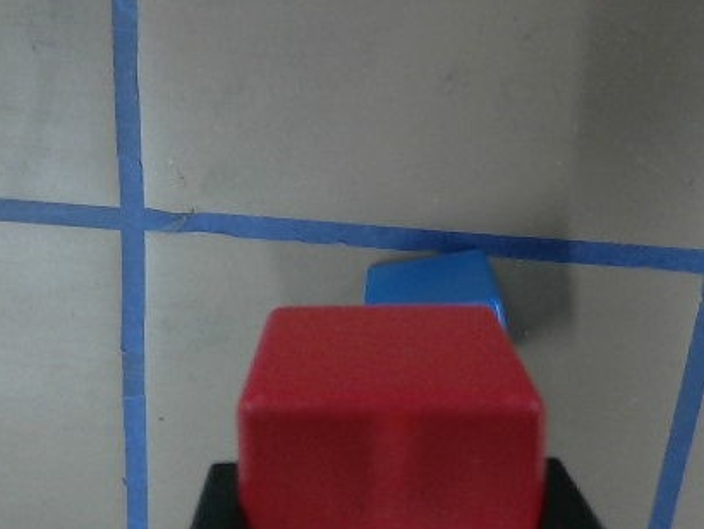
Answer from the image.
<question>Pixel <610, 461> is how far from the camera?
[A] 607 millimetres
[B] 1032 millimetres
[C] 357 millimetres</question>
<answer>C</answer>
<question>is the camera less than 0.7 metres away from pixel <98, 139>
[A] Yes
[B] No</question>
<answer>A</answer>
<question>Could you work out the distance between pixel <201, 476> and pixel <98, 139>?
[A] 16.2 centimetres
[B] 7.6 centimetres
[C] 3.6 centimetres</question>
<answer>A</answer>
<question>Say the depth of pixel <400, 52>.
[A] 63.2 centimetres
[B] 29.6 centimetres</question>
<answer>B</answer>
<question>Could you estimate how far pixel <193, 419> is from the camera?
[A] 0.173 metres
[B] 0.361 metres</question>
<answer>B</answer>
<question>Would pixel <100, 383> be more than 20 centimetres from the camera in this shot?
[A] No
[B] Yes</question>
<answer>B</answer>
